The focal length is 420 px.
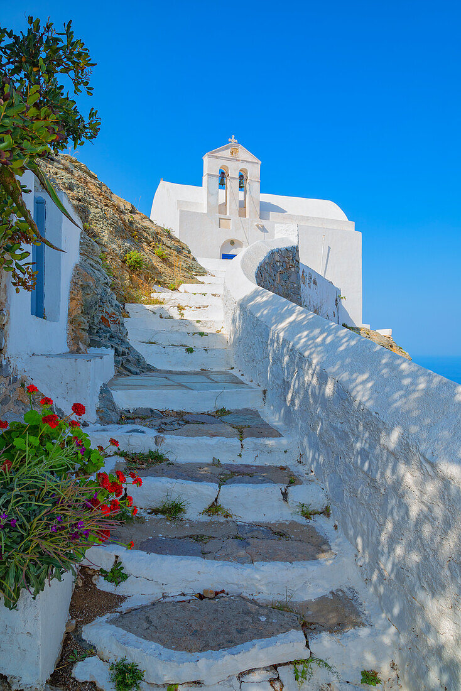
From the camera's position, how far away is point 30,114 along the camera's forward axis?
4.95 feet

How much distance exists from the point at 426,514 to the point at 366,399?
0.65 meters

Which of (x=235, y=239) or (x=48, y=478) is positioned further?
(x=235, y=239)

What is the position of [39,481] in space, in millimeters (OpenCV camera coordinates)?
(-743, 528, 1646)

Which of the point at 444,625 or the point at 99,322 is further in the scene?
the point at 99,322

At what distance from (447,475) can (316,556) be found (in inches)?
40.1

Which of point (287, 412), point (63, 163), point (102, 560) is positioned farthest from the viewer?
point (63, 163)

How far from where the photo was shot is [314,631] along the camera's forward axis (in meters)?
1.87

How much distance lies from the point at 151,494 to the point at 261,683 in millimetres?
1194

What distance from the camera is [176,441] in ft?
10.3

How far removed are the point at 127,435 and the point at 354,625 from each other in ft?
6.12

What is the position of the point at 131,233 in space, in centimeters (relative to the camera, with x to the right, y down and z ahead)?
(-247, -280, 1059)

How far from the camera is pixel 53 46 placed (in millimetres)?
2447

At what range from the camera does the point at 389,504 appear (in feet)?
6.37

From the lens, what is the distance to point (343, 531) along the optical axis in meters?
2.43

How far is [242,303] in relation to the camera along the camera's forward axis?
210 inches

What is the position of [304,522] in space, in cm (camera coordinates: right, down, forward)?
(45, 108, 258)

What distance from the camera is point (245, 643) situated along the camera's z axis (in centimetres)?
173

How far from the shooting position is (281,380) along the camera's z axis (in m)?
3.72

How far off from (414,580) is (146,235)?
10554 mm

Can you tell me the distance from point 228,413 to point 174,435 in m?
0.84

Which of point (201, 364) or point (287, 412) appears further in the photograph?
point (201, 364)

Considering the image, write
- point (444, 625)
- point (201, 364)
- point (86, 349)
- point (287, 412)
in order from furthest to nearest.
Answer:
point (201, 364) > point (86, 349) > point (287, 412) > point (444, 625)
